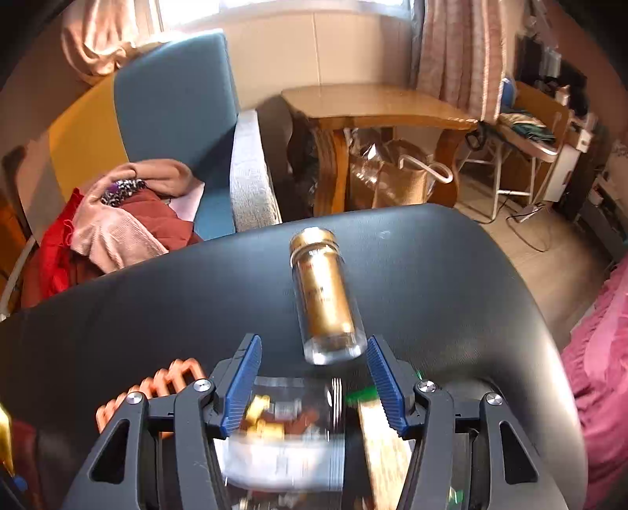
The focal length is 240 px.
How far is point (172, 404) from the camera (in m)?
0.069
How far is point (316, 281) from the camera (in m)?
0.184
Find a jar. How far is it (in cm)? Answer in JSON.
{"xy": [330, 321], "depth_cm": 16.4}
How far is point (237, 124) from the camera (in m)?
0.575
